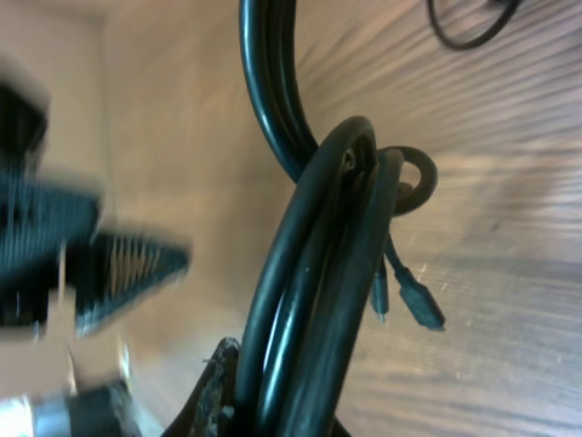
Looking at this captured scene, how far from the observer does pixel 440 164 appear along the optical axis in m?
0.291

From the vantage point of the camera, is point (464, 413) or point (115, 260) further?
point (464, 413)

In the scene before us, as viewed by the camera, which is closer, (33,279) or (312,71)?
(33,279)

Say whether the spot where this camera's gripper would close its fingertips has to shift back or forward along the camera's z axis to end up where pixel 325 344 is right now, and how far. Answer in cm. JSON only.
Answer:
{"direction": "back", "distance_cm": 3.6}

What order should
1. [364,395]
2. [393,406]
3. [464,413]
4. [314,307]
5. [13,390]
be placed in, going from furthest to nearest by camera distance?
[13,390], [364,395], [393,406], [464,413], [314,307]

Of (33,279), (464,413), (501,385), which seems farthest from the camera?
(464,413)

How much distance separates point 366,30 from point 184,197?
36.3 centimetres

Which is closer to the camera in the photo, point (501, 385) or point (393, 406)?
point (501, 385)

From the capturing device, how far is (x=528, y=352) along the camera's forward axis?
0.847ft

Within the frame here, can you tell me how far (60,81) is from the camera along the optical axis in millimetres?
768

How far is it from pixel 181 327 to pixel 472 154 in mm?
519

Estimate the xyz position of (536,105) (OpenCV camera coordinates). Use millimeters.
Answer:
(148, -69, 244)

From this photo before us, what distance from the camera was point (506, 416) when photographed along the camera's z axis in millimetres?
271

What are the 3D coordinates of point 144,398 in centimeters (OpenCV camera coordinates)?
(-30.0, 36.9, 79.0)

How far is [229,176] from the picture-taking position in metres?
0.493

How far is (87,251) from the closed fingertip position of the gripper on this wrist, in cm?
17.3

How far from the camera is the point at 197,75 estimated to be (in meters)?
0.535

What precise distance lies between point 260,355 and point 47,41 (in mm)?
915

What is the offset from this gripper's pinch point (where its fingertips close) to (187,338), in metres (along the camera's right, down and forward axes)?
(-0.161, 0.156, 0.527)

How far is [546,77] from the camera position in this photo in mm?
239

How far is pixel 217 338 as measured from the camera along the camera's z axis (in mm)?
548

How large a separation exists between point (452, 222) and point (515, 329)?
80 millimetres

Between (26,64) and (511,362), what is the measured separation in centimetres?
89.3

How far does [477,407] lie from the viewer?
28.6 cm

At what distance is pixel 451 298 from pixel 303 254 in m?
0.259

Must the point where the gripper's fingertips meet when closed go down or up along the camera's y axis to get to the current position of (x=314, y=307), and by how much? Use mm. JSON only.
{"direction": "up", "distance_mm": 20}

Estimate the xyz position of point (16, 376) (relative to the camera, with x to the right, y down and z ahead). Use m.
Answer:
(-0.525, 0.303, 0.720)
